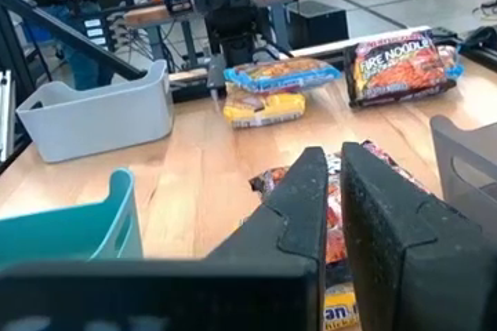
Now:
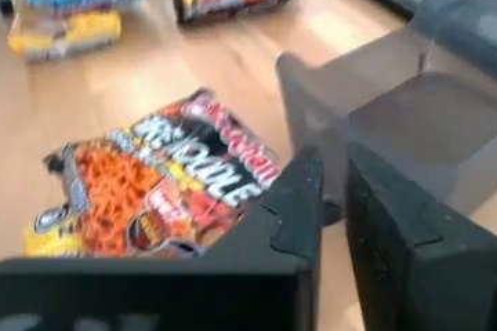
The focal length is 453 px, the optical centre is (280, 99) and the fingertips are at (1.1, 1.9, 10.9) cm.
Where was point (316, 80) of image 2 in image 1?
[464, 138]
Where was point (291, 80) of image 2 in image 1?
[439, 133]
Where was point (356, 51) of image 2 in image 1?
out of view
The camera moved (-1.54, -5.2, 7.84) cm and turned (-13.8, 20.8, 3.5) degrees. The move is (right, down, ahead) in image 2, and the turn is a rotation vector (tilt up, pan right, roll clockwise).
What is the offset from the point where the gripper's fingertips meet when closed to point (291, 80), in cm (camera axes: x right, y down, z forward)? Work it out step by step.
Match in image 1: (439, 133)
Lens distortion: small
Without the rotation = (439, 133) rotated by (13.8, -20.8, -3.5) degrees = (267, 19)
Shift in y = 19 - 80 = -61 px
Pixels from centre = 19 - 99 = -80 px
Depth = (focal length * move down - pixels from centre * move ahead) / shift = (453 * (-5.2) - (-80) * 7.84) / (-61) = (-2355.6 - (-627.2)) / (-61) = -1728.4 / (-61) = 28.3 cm
Right of the camera = (x - centre x) * depth / focal length = (291 - 280) * 28.3 / 453 = 0.7 cm
Down from the camera = (y - centre y) * depth / focal length = (80 - 99) * 28.3 / 453 = -1.2 cm
From the fingertips = (right, down, depth) - fingertips = (0.7, -1.2, 28.3) - (1.1, 1.9, 10.9) = (-0.4, -3.1, 17.4) cm
Between the fingers? no
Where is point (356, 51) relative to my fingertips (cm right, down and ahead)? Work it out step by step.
Match in image 1: out of view, so can't triangulate
Estimated depth ~ 35.4 cm
Right of the camera = (x - centre x) * depth / focal length = (356 - 280) * 35.4 / 453 = 5.9 cm
Down from the camera = (y - centre y) * depth / focal length = (51 - 99) * 35.4 / 453 = -3.8 cm
From the fingertips = (right, down, depth) - fingertips = (5.9, -3.8, 35.4) - (1.1, 1.9, 10.9) = (4.8, -5.7, 24.5) cm
Between the fingers? no
